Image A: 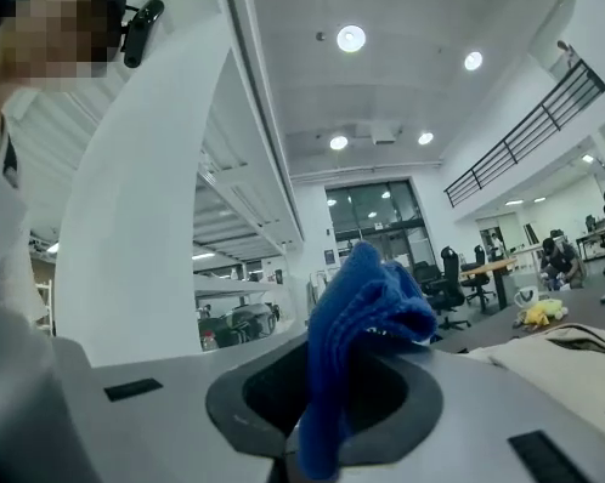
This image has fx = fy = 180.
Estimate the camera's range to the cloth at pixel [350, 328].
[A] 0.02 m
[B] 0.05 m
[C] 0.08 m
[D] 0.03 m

C

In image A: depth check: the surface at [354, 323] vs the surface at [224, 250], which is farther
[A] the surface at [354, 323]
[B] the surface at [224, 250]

B

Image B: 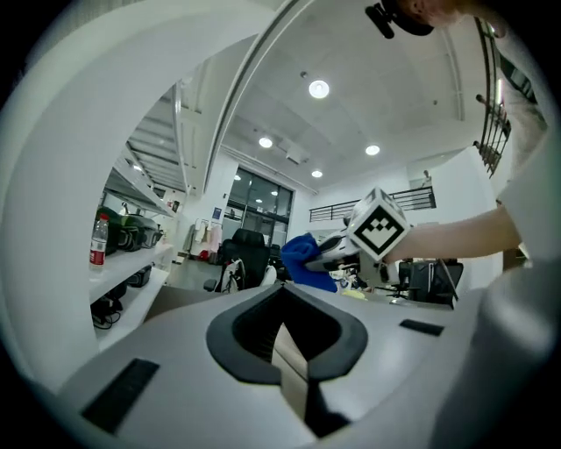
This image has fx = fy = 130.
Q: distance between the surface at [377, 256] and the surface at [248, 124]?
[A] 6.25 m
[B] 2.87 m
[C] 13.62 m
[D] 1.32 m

A

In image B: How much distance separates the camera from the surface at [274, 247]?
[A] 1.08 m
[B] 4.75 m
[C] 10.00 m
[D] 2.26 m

B

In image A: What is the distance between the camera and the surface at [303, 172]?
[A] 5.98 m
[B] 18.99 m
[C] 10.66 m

A

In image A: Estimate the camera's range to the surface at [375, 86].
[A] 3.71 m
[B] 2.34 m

A

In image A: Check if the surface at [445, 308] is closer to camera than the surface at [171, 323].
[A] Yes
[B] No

B

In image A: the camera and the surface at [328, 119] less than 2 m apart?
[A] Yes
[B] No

B

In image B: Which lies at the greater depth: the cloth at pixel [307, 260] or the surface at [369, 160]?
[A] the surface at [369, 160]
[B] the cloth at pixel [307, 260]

A

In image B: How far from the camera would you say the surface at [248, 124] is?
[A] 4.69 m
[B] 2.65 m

A

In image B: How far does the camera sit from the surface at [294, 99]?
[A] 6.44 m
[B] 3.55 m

B

